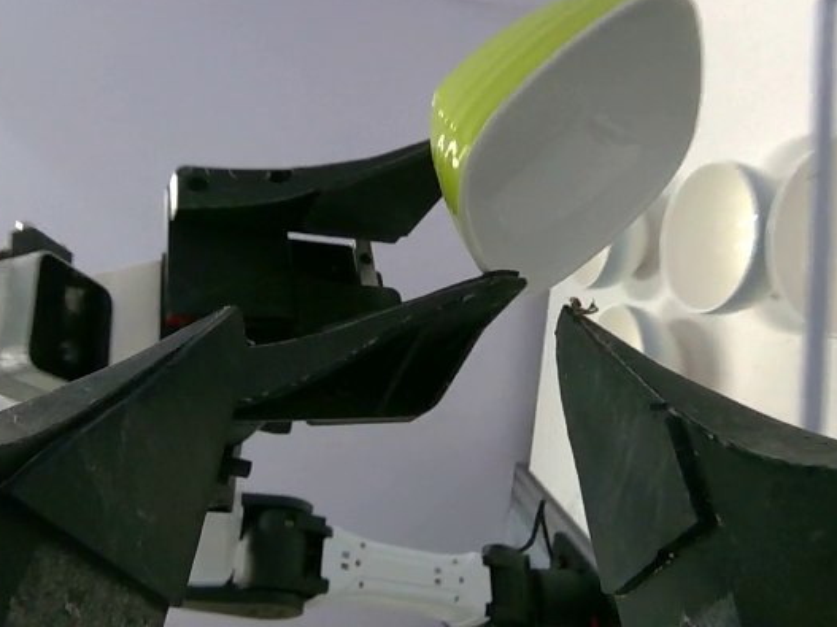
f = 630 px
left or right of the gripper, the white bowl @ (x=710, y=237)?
right
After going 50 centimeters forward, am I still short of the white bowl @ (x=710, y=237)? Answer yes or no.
no
